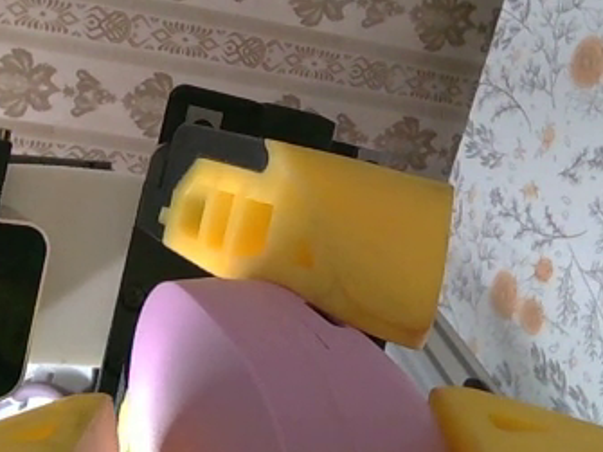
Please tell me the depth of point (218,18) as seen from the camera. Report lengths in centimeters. 66.9
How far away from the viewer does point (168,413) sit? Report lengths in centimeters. 9.9
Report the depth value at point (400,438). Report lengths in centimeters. 8.3
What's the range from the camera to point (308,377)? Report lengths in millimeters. 84
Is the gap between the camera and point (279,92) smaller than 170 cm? yes
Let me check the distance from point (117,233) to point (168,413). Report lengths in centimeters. 9.0
